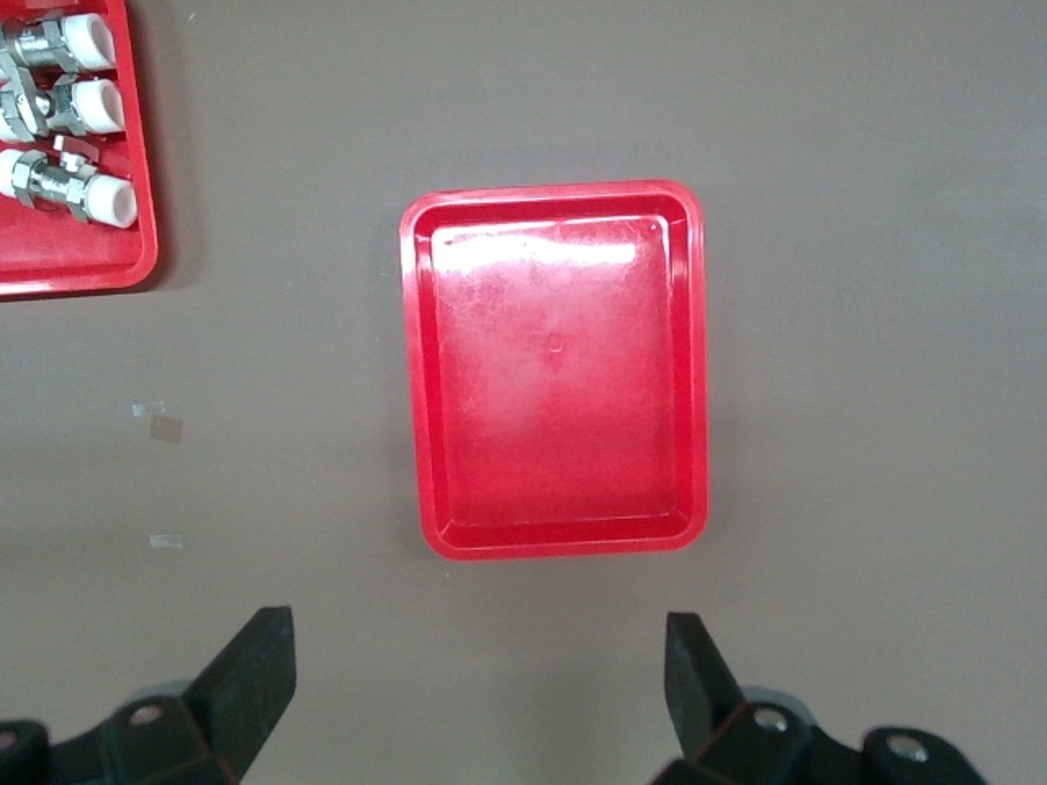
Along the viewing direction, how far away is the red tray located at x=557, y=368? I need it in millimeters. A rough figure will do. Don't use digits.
Five hundred ninety millimetres
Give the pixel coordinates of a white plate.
No white plate visible
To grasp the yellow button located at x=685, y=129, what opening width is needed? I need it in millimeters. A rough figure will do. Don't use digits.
Not in frame
